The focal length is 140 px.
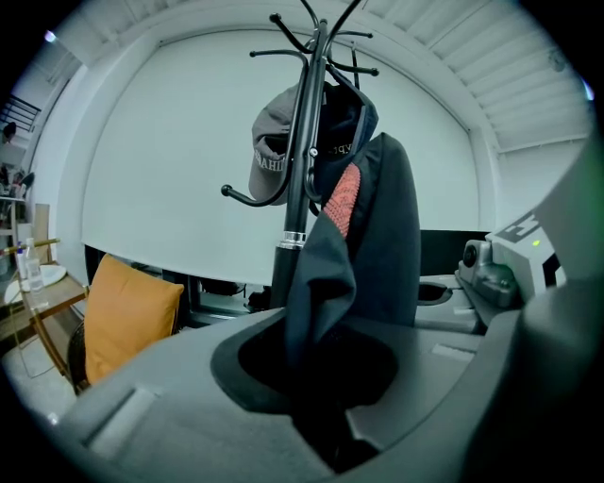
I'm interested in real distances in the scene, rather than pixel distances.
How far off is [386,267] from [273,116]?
1.016ft

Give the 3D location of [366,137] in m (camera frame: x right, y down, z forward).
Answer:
(0.107, -0.168, 0.191)

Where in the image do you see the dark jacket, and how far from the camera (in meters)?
[383,236], 0.096 meters

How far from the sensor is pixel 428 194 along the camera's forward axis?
732 millimetres

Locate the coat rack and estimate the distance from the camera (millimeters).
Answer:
(303, 159), 183 millimeters

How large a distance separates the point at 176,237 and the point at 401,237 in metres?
0.723

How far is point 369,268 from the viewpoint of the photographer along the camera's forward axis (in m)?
0.099

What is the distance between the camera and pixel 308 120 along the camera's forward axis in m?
0.178

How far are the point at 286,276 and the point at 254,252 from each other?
39.9 centimetres

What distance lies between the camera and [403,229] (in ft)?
0.292

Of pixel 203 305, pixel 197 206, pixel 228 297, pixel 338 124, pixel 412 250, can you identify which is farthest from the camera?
pixel 228 297

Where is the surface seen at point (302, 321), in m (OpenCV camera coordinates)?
(0.001, 0.049, 0.079)

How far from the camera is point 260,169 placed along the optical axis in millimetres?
264

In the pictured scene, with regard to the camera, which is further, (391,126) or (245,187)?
(391,126)

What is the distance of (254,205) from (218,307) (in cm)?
94.4

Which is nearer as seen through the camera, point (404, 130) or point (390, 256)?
point (390, 256)

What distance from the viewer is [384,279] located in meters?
0.094

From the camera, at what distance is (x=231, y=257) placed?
537 mm

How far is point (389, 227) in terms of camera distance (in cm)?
9.4
